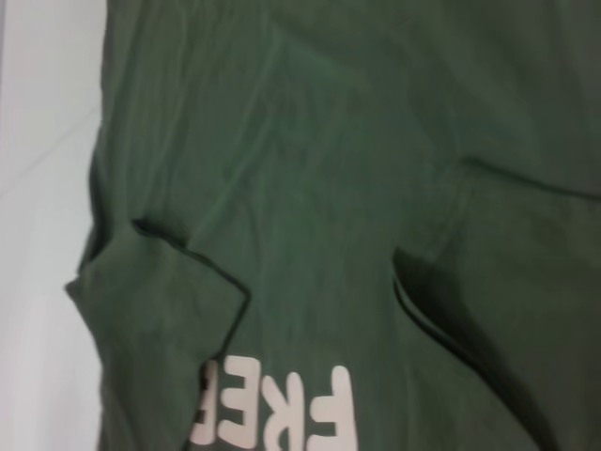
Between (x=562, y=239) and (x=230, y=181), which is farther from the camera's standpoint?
(x=230, y=181)

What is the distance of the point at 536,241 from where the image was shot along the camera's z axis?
0.745 feet

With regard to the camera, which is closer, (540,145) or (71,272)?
(540,145)

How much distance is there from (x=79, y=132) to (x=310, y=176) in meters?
0.396

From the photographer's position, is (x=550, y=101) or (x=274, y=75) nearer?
(x=550, y=101)

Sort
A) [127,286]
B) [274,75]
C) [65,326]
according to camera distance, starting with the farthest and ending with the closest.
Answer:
[65,326] → [127,286] → [274,75]

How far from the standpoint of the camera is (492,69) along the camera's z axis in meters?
0.255

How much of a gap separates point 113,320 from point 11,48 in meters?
0.627

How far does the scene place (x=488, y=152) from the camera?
0.250 metres

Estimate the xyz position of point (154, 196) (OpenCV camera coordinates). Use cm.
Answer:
(-12.5, -2.6, 47.1)

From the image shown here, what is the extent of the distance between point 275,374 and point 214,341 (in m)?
0.059

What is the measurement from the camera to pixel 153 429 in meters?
0.414

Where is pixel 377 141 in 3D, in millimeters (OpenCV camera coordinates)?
(37, -45, 299)

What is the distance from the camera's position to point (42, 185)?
69.5cm

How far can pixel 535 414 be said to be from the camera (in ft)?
0.708

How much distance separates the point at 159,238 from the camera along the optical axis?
431 millimetres

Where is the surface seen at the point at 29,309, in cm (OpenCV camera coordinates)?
(-32.1, 9.5, 66.7)

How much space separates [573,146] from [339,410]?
16.7cm

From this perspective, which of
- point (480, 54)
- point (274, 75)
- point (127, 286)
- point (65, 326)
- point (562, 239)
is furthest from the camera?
point (65, 326)

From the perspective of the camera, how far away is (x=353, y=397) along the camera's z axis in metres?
0.287

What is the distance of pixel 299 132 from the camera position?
13.72 inches

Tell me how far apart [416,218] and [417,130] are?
0.146 ft
